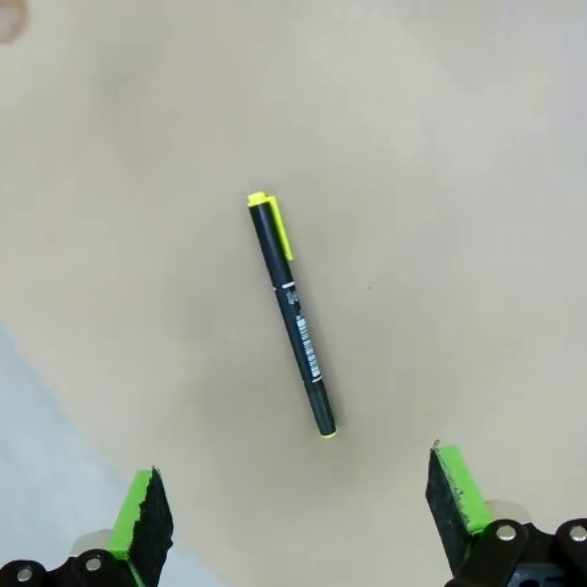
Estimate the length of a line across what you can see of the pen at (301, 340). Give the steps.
Actual size ≈ 13.6 cm
Edges: (259, 192), (329, 437)
Size in the image = √((329 - 259)² + (437 - 192)²) = 255 px
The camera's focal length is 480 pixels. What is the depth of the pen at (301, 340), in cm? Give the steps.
Depth = focal length × actual size / size in the image = 480 × 13.6 / 255 = 25.6 cm
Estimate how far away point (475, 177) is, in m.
0.216
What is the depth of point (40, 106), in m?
0.245
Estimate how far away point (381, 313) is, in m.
0.244
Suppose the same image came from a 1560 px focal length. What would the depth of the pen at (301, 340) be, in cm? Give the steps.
Depth = focal length × actual size / size in the image = 1560 × 13.6 / 255 = 83.2 cm
